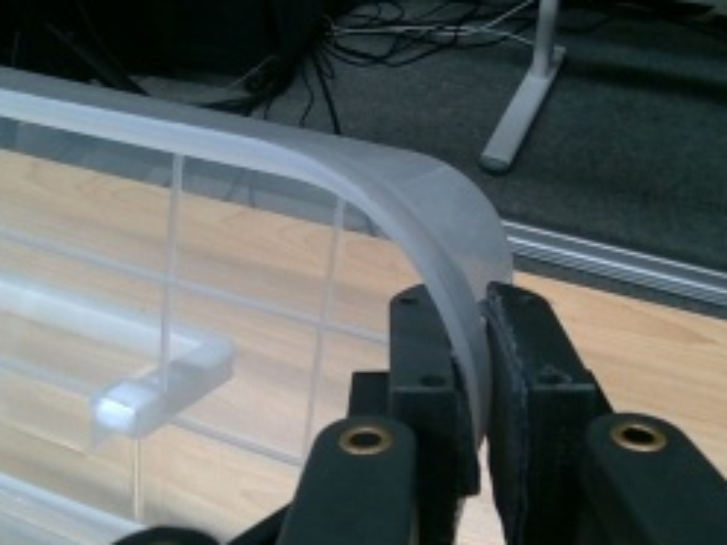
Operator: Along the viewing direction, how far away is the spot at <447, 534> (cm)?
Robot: That's 7.8 cm.
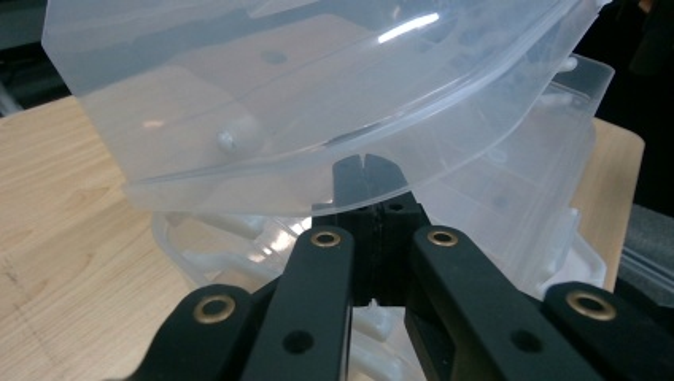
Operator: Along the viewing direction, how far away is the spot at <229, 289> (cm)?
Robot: That's 6.4 cm.
